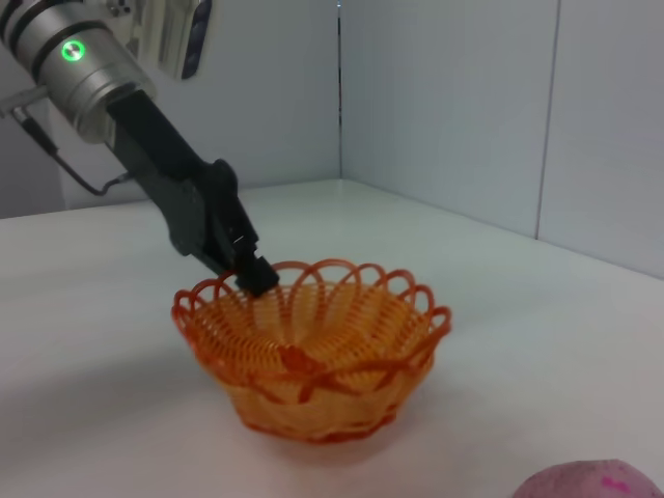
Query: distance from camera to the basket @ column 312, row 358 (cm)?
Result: 36.2 cm.
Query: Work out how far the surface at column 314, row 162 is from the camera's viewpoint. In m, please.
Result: 0.958 m.
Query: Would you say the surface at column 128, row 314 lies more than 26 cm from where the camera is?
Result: Yes.
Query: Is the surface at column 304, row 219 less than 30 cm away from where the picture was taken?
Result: No.
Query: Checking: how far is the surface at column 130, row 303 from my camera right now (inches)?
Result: 19.9 in.
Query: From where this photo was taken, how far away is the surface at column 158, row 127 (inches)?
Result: 13.0 in.
